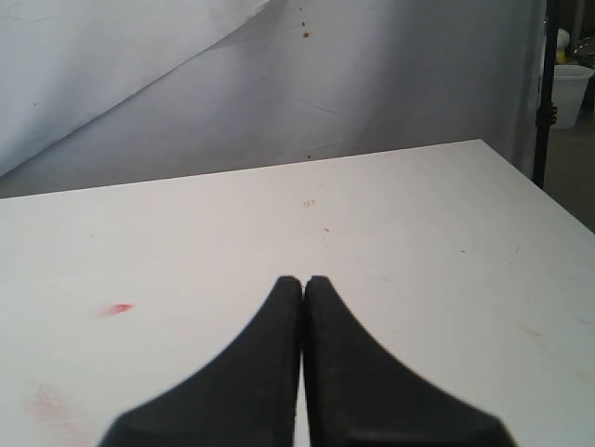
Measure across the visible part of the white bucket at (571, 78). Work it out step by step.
True size ≈ 34.5 cm
Edges: (568, 128), (574, 65)
Apparent size = √((574 − 568)² + (128 − 65)²) = 63 px
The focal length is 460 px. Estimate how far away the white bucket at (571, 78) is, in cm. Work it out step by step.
Depth = focal length × true size / apparent size = 460 × 34.5 / 63 = 251.9 cm
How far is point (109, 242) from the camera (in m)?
0.549
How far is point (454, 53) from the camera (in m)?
0.912
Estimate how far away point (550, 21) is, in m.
0.848
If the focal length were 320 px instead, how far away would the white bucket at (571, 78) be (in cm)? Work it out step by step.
Depth = focal length × true size / apparent size = 320 × 34.5 / 63 = 175.2 cm
